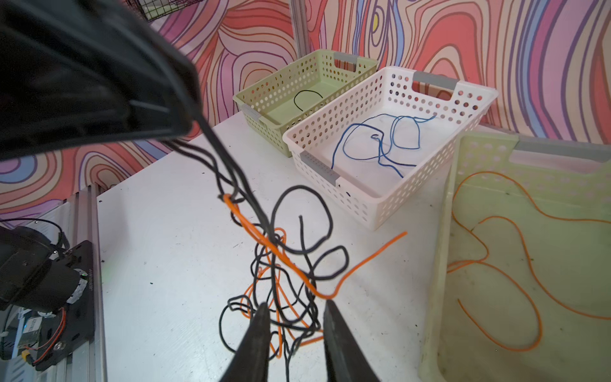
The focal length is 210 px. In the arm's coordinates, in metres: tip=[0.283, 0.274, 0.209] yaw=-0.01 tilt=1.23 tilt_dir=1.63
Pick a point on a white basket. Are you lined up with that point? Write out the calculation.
White basket: at (359, 196)
Going straight down, the gripper lands at: (324, 367)
Gap right in the image ≈ 0.067 m
Gap up in the image ≈ 0.149 m
Image right, in the arm's axes = (cos(yaw), sin(yaw)) = (cos(-0.01), sin(-0.01)) = (1.000, -0.010)
Image up, in the arm's axes = (-sin(yaw), cos(yaw)) = (0.010, 1.000)
Move = gap right × image right + gap up × image up = 0.067 × (1.000, -0.010) + 0.149 × (0.010, 1.000) = (0.068, 0.148) m
New position = tip + move = (0.283, 0.274) + (0.068, 0.148) = (0.351, 0.422) m
Length of the move = √(0.068² + 0.148²) = 0.163 m
Lined up (within 0.02 m)? 0.163 ≥ 0.02, so no
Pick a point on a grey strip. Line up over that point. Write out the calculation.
Grey strip: at (329, 175)
Going straight down, the gripper lands at: (324, 367)
Gap right in the image ≈ 0.035 m
Gap up in the image ≈ 0.189 m
Image right, in the arm's axes = (cos(yaw), sin(yaw)) = (cos(-0.01), sin(-0.01)) = (1.000, -0.010)
Image up, in the arm's axes = (-sin(yaw), cos(yaw)) = (0.010, 1.000)
Move = gap right × image right + gap up × image up = 0.035 × (1.000, -0.010) + 0.189 × (0.010, 1.000) = (0.037, 0.189) m
New position = tip + move = (0.283, 0.274) + (0.037, 0.189) = (0.320, 0.463) m
Length of the move = √(0.037² + 0.189²) = 0.193 m
Lined up before the move (within 0.02 m)? 0.193 ≥ 0.02, so no
